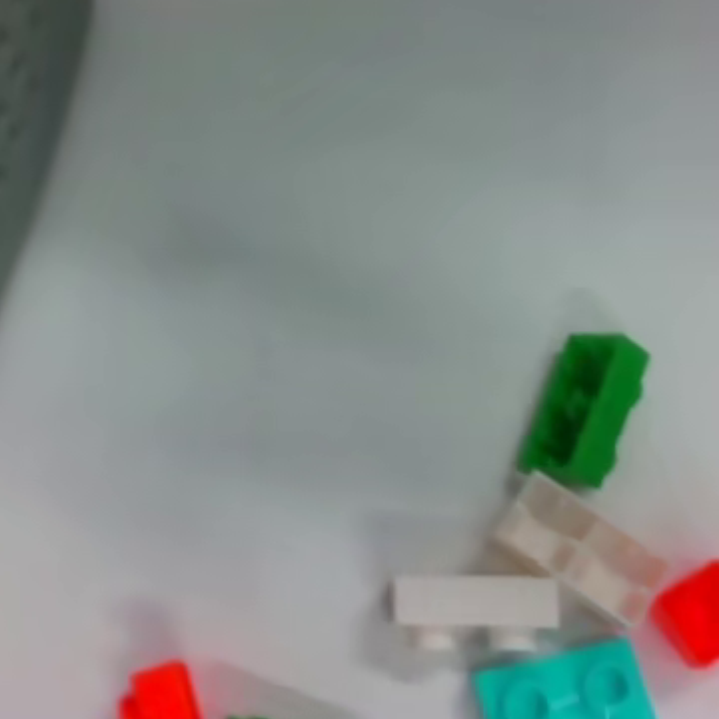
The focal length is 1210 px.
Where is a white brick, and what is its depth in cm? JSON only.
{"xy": [476, 602], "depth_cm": 23.9}
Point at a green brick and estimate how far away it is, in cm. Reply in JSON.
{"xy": [586, 410], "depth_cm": 25.0}
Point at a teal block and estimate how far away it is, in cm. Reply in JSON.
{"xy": [574, 706], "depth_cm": 23.4}
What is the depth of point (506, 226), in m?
0.272
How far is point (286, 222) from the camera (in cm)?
27.5
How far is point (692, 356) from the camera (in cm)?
26.1
